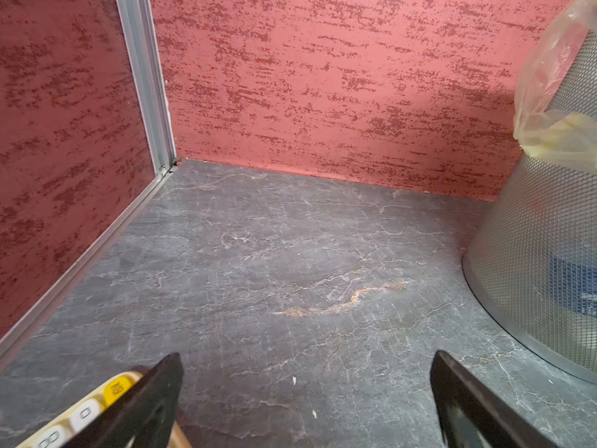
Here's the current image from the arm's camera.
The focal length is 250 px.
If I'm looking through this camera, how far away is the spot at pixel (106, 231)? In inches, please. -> Roughly 15.9in.
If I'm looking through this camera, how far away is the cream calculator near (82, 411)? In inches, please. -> Roughly 6.8in.
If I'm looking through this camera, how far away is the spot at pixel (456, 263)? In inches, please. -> Roughly 14.6in.
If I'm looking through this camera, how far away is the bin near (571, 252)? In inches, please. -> Roughly 8.9in.
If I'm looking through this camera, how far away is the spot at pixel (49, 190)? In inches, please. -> Roughly 11.9in.
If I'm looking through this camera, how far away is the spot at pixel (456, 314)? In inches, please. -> Roughly 11.8in.
